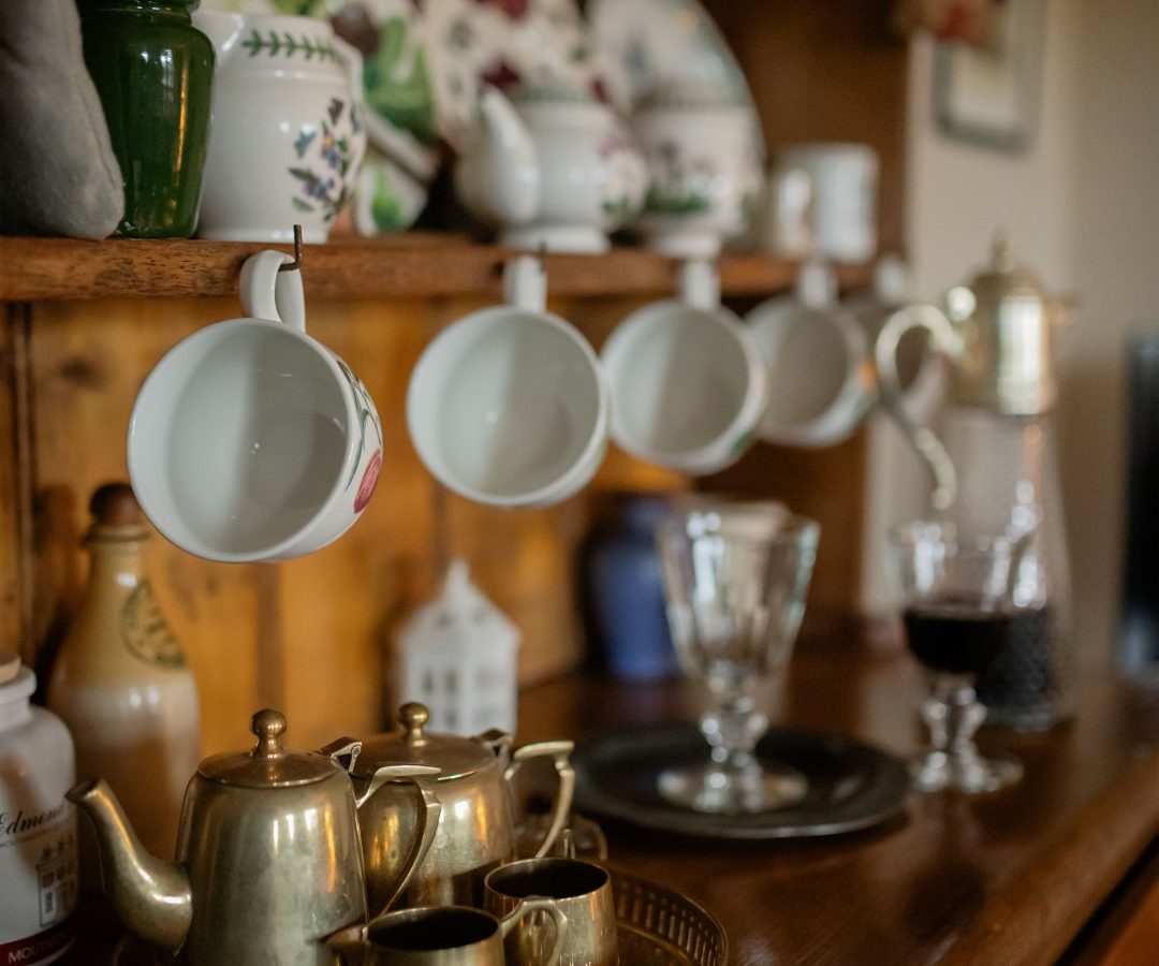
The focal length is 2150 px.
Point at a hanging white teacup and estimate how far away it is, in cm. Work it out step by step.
Pixel: (255, 432)
Edge pixels: (236, 561), (278, 253)
Apparent size = sqrt((278 - 236)^2 + (561 - 253)^2) = 311 px
True size ≈ 12.7 cm
Depth = focal length * true size / apparent size = 2150 * 12.7 / 311 = 87.8 cm
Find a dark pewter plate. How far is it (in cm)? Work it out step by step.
Pixel: (812, 754)
Edge pixels: (576, 775), (908, 789)
Apparent size = sqrt((908 - 576)^2 + (789 - 775)^2) = 332 px
True size ≈ 17.7 cm
Depth = focal length * true size / apparent size = 2150 * 17.7 / 332 = 114.6 cm
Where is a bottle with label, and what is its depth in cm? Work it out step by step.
Pixel: (128, 678)
Edge pixels: (100, 487), (156, 852)
Apparent size = sqrt((156 - 100)^2 + (852 - 487)^2) = 369 px
True size ≈ 16.6 cm
Depth = focal length * true size / apparent size = 2150 * 16.6 / 369 = 96.7 cm
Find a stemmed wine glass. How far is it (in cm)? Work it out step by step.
Pixel: (734, 639)
Edge pixels: (729, 813), (738, 502)
Apparent size = sqrt((738 - 729)^2 + (813 - 502)^2) = 311 px
True size ≈ 16.5 cm
Depth = focal length * true size / apparent size = 2150 * 16.5 / 311 = 114.1 cm
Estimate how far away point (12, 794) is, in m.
0.885
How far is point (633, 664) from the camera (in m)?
1.399
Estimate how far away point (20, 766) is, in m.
0.889
